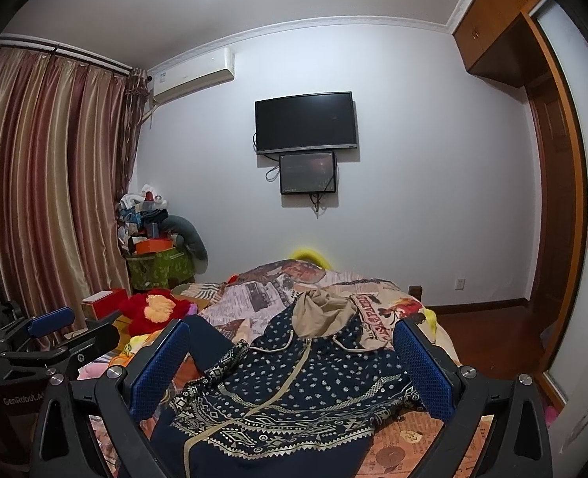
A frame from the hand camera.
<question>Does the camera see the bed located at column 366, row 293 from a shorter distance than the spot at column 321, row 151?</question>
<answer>Yes</answer>
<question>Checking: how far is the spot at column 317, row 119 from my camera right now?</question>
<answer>160 cm</answer>
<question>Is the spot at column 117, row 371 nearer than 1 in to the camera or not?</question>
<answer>No</answer>
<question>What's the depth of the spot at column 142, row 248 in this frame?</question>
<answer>156 cm</answer>
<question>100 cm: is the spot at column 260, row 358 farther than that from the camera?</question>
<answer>No</answer>
